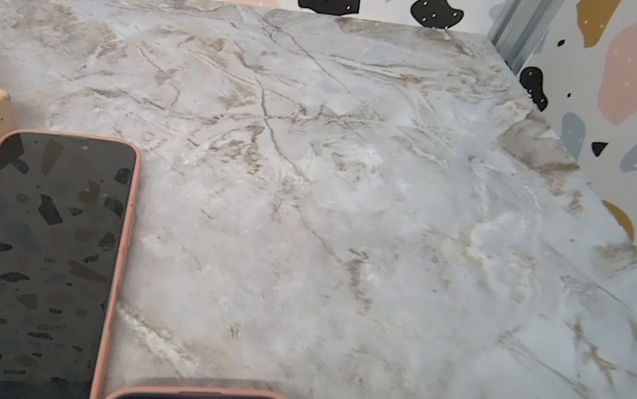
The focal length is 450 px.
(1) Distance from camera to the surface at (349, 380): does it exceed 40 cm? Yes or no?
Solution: no
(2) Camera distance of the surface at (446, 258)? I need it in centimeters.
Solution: 25.2 cm
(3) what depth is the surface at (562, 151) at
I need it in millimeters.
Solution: 356 mm
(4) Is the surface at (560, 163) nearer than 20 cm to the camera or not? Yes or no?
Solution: no
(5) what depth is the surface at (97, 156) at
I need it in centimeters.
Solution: 21.2 cm
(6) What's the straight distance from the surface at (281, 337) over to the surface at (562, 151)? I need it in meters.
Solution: 0.251 m
